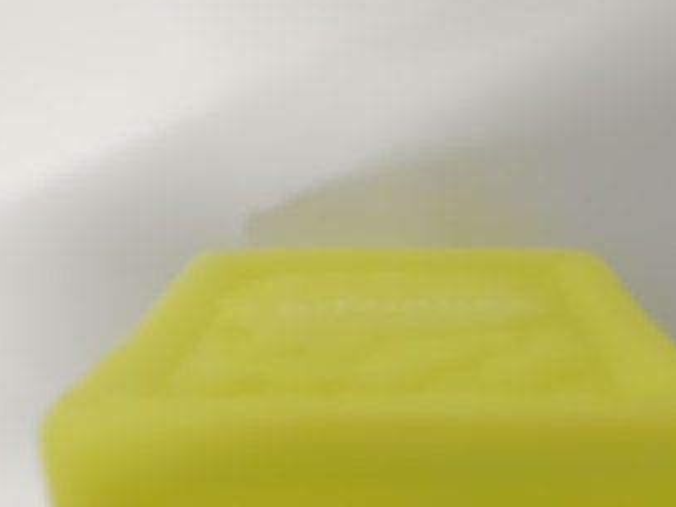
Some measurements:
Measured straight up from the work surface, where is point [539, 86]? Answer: 0.000m
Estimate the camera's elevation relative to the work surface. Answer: 0.125m
